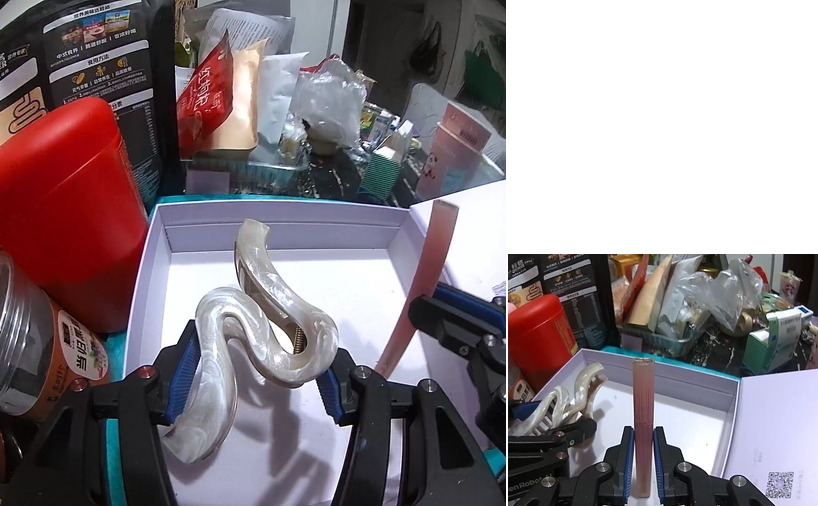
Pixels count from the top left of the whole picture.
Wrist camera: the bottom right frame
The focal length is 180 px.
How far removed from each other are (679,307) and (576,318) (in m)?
0.17

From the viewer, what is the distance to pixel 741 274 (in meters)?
0.26

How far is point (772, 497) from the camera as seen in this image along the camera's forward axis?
8.0 centimetres

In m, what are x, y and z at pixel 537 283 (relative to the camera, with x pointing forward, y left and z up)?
(0.217, 0.206, 0.167)

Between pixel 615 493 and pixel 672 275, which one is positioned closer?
pixel 615 493

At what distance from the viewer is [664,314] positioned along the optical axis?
11.46 inches

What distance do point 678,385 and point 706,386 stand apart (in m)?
0.04

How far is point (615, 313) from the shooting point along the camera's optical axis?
0.30 meters

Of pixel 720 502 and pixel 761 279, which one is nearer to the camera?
pixel 720 502

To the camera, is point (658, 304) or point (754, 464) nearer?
point (754, 464)

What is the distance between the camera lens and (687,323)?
27.2cm

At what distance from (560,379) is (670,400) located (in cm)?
15.3

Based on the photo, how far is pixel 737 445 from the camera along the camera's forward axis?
126mm

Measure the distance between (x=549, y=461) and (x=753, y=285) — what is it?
0.37 meters

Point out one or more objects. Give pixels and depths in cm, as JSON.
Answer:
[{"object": "slim pink ribbed tube", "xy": [643, 419], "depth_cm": 10.7}, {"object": "black oat bag", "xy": [554, 281], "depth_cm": 22.4}]

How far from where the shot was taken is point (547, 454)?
8.4 cm

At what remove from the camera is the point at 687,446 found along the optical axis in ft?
0.62

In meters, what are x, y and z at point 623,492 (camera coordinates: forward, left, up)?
(0.062, 0.015, -0.046)
